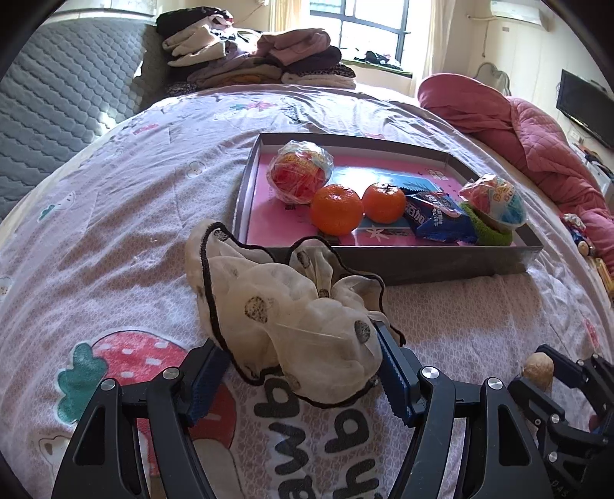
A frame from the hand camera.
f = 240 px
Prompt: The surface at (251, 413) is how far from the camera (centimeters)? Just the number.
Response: 9.3

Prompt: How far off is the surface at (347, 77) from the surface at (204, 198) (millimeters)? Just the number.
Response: 1209

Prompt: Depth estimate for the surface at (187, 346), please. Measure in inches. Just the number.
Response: 4.5

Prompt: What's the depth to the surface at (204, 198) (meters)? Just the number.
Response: 0.212

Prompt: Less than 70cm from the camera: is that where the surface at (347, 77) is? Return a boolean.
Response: False

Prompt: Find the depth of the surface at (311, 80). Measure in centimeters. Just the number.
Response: 89.7

